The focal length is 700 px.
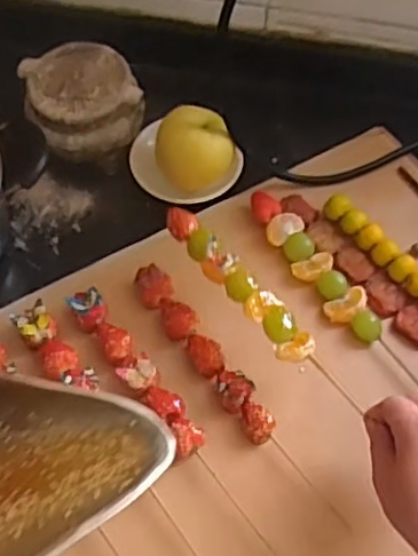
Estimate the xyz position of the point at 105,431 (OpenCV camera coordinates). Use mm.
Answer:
(-63, 94, 417)

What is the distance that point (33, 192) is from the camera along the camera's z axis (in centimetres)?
67.5

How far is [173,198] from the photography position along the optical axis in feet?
2.188

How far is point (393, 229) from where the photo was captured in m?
0.674

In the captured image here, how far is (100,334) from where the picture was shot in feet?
1.916

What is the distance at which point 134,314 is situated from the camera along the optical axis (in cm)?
60.9

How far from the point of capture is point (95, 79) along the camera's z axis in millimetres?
644

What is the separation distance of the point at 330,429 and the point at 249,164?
0.268 meters

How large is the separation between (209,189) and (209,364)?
0.582ft

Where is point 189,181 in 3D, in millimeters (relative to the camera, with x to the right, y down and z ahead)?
(-19, -88, 657)

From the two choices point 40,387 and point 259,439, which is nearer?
point 40,387

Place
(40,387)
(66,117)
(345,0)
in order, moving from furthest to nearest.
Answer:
(345,0)
(66,117)
(40,387)

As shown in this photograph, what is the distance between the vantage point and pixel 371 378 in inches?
23.26

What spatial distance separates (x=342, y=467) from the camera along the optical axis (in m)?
0.554

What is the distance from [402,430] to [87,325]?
0.271 meters

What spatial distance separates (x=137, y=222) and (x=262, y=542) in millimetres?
315

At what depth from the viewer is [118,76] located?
649 millimetres

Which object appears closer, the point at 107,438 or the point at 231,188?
the point at 107,438

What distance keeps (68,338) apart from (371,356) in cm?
26.0

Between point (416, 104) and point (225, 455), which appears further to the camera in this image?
point (416, 104)

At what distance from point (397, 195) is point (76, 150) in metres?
0.308

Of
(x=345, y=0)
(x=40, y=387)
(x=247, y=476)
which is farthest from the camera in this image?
(x=345, y=0)

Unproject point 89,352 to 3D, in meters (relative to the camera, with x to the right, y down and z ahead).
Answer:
(-0.100, 0.063, 0.577)
